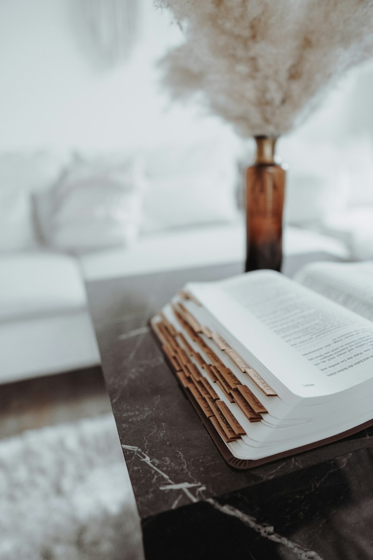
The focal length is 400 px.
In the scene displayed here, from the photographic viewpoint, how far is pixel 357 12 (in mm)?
673

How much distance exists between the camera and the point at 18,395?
1490 mm

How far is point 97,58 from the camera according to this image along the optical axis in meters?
2.18

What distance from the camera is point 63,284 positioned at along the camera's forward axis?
1.43 metres

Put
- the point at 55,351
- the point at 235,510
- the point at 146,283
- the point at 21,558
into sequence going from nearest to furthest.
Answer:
the point at 235,510 → the point at 21,558 → the point at 146,283 → the point at 55,351

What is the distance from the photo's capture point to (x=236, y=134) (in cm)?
93

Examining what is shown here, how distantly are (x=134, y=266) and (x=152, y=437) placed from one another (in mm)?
1065

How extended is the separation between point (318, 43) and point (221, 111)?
0.24 meters

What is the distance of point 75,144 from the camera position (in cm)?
229

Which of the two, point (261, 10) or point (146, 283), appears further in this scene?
point (146, 283)

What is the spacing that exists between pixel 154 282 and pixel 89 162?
98 centimetres

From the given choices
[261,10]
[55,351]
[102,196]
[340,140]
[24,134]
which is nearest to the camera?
[261,10]

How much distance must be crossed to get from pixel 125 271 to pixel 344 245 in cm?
96

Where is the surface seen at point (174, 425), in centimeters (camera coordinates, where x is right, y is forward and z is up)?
(-2, 52, -19)

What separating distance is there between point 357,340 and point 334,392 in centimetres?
11

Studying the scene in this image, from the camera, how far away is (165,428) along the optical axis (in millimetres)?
516

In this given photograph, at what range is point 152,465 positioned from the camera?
456mm

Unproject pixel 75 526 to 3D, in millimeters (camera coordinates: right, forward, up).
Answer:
(-257, 917, -570)

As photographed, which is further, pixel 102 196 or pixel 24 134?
pixel 24 134

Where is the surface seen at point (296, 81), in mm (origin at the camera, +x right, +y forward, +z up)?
(218, 785, 393)

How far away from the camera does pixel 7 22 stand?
6.53ft

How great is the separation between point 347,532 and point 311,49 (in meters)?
0.79

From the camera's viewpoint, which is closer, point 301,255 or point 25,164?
point 301,255
